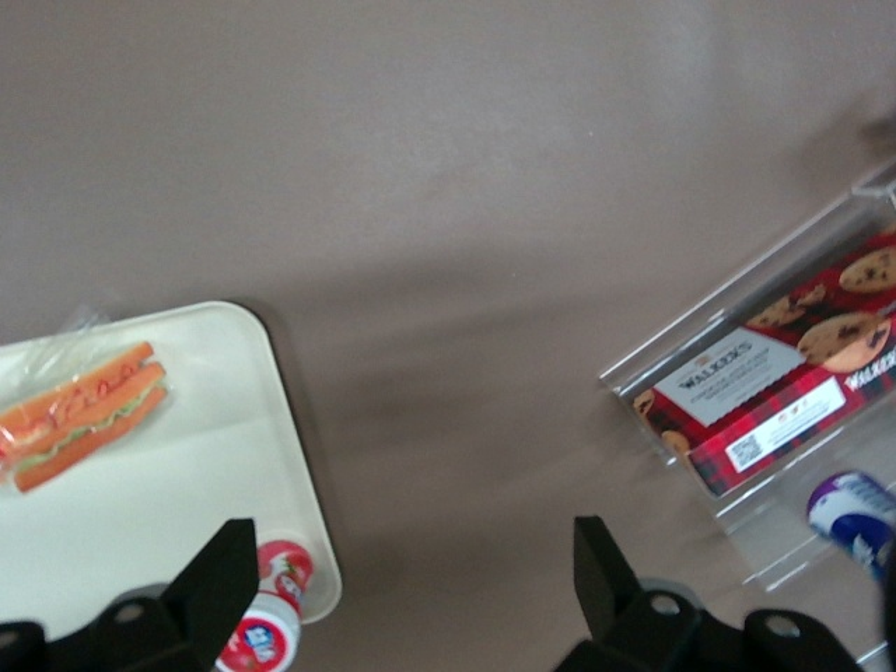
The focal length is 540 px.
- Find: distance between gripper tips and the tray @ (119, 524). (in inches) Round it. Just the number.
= 14
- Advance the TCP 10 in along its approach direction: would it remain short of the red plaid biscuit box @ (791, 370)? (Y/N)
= N
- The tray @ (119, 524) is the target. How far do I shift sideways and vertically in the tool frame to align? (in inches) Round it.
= left 10, down 5
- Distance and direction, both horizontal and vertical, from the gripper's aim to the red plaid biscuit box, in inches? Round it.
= right 8, up 1
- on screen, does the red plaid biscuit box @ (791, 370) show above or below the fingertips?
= above
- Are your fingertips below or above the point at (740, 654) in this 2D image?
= above
